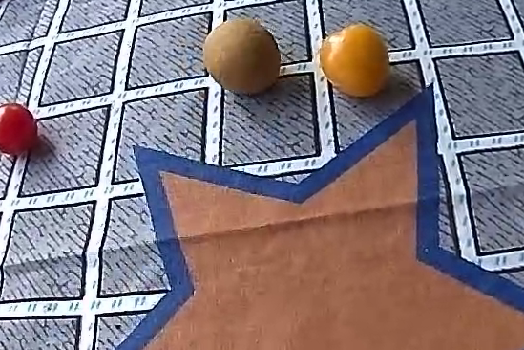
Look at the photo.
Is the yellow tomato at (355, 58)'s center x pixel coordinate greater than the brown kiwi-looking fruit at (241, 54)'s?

Yes.

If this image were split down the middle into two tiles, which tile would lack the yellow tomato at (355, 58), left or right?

Left.

